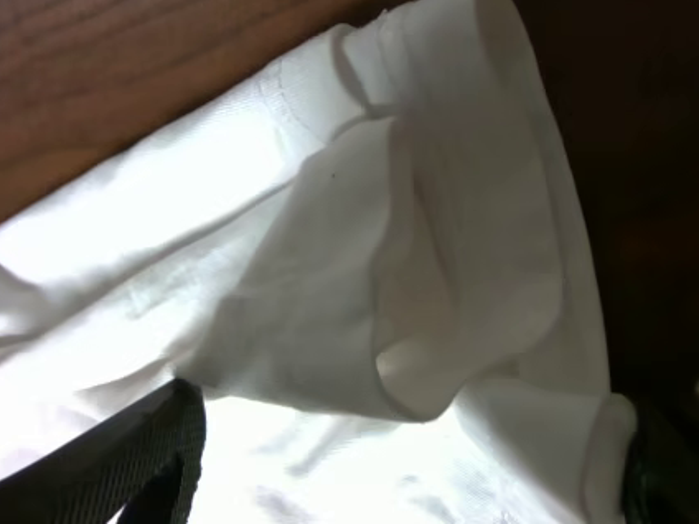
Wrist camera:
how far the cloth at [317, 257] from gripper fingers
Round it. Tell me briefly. 3 cm.
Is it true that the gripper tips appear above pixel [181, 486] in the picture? Yes.
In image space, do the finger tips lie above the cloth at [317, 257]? No.
